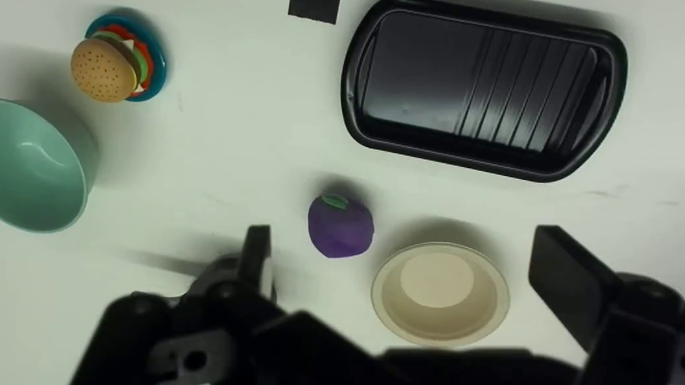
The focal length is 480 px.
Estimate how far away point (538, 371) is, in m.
0.092
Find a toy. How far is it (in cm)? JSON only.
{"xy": [341, 225], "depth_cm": 52.6}
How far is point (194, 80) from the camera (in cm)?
54.8
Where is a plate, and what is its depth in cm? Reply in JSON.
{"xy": [440, 293], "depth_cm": 61.2}
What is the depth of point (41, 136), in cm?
61.3
